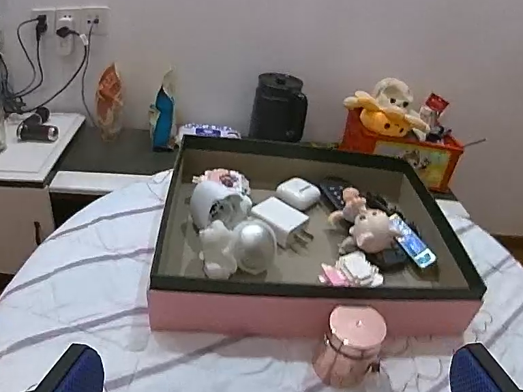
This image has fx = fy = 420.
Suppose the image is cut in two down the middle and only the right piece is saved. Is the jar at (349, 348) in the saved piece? yes
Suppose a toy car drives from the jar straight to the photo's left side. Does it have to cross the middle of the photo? yes
